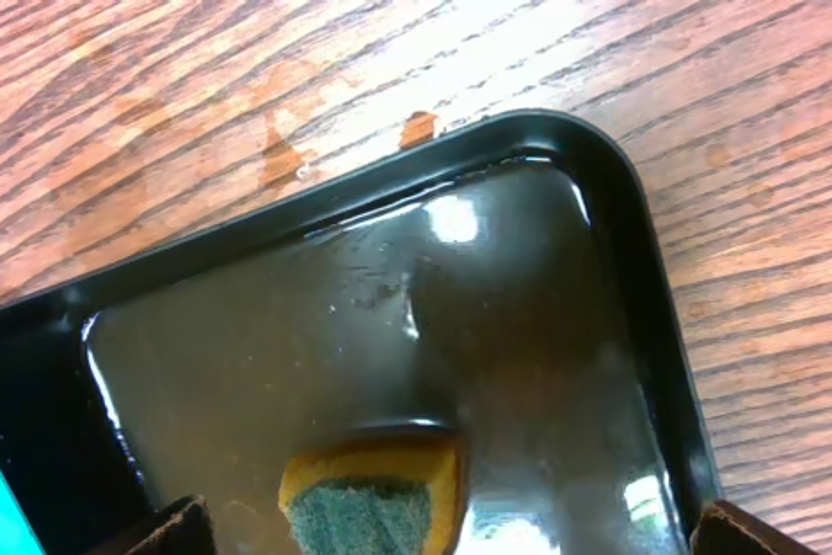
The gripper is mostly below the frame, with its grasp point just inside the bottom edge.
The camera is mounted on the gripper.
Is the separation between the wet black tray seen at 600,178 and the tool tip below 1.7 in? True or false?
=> False.
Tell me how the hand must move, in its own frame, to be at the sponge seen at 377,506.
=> 0.8 in left, then 1.6 in down, then 2.0 in forward.
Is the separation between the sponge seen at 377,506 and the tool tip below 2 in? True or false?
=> False.
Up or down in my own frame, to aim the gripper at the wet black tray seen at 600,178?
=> Up.
